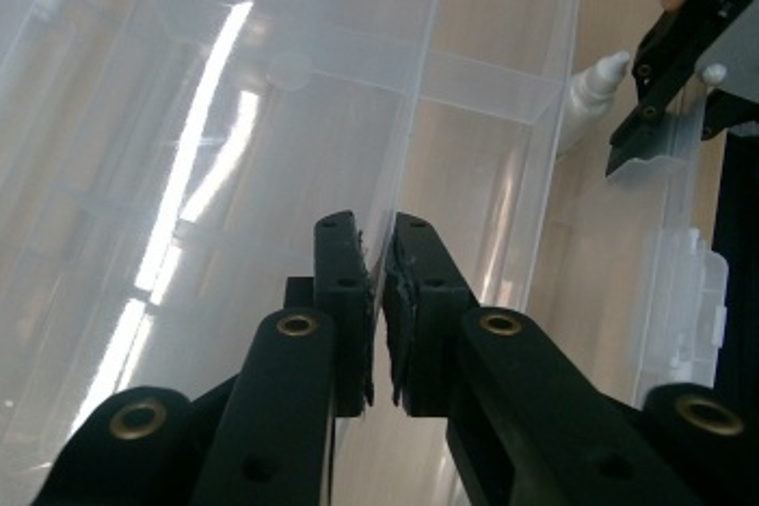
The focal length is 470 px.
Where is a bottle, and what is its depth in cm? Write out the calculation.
Position in the image: (593, 83)
Edges: (567, 91), (606, 109)
Size in the image = √((606 - 567)² + (109 - 91)²) = 43 px
Physical size ≈ 2.3 cm
Distance = focal length · physical size / size in the image = 470 · 2.3 / 43 = 25.1 cm
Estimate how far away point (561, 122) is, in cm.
28.1
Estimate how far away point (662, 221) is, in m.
0.212
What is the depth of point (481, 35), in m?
0.339
